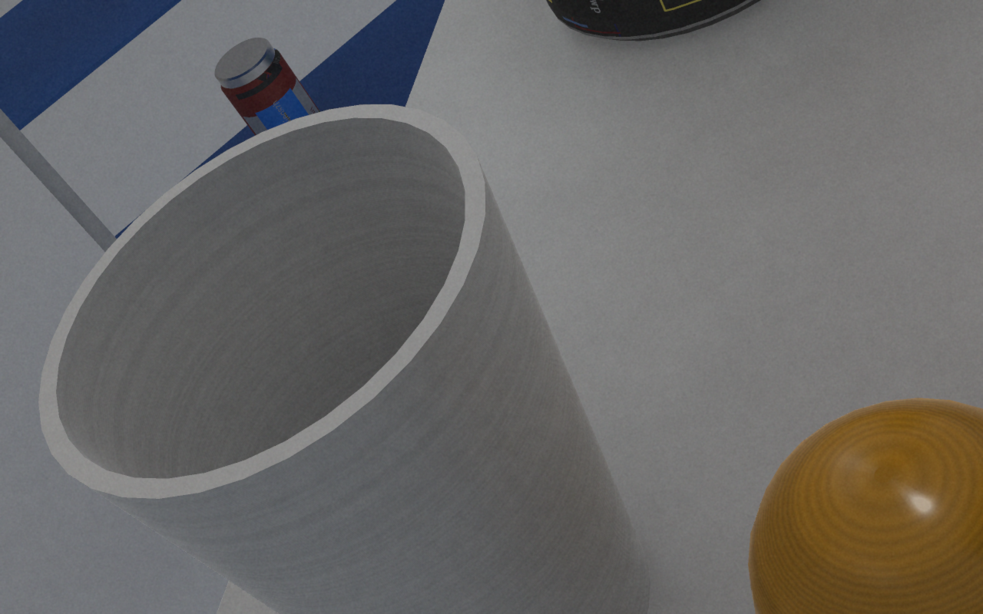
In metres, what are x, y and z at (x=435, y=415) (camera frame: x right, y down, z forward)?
(-0.007, 0.014, 0.172)

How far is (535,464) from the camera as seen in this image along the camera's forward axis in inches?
7.61

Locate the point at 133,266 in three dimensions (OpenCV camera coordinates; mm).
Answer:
(-57, -6, 213)

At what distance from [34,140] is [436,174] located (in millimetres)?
2588

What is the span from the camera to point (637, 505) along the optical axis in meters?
0.255

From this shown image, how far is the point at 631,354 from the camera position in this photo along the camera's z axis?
0.281m

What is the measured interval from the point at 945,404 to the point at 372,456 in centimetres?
8.2

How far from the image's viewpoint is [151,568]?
1671mm

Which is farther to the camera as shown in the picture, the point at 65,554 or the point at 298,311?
the point at 65,554

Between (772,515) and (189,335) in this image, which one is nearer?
(772,515)

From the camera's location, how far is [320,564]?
0.594 ft

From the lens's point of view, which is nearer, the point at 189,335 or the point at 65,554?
the point at 189,335

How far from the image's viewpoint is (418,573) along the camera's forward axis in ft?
0.615

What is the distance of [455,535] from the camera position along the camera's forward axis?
18.6cm

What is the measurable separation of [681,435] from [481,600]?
0.251 ft

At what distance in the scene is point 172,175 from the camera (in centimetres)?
229.4

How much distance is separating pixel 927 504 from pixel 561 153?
0.180 m
